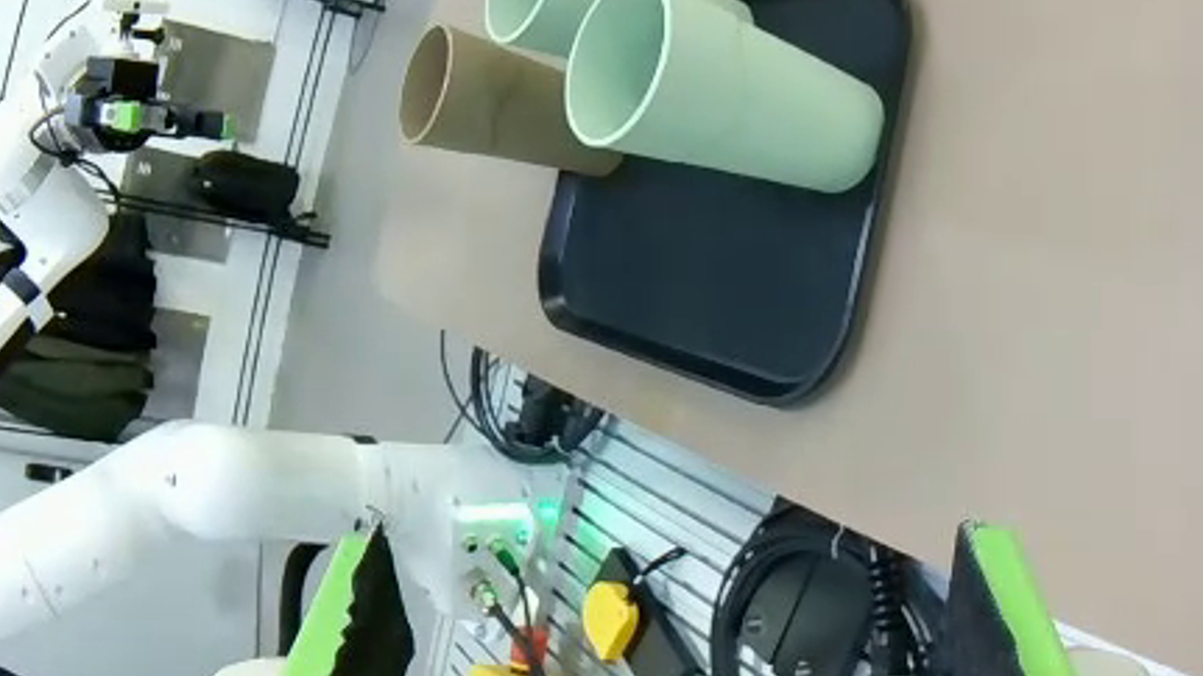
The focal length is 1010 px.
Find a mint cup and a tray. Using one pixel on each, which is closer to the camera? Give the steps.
Mint cup: pixel (674, 79), depth ≈ 44.3 cm
Tray: pixel (710, 275), depth ≈ 64.2 cm
Compare the depths: 44.3 < 64.2
Closer to the camera: mint cup
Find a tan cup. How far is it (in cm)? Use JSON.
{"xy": [481, 99], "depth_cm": 65.9}
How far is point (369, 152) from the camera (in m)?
3.825
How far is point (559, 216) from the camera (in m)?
0.795
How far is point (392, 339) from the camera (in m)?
3.319
